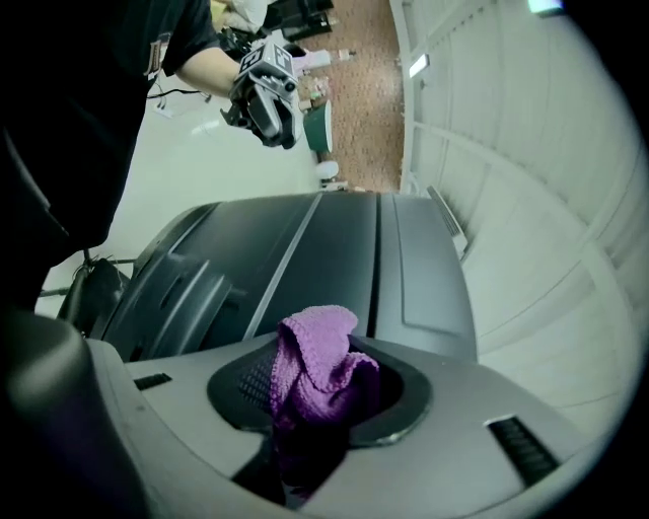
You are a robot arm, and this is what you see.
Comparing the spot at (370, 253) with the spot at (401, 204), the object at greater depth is the spot at (401, 204).
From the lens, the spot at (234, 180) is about 1675 millimeters away.
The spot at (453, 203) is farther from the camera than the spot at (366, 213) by 1645 millimeters.
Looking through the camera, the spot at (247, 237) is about 254 millimeters away.
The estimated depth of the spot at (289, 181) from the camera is 2934 millimeters.
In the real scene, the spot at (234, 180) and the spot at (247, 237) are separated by 1956 millimeters, point to point.
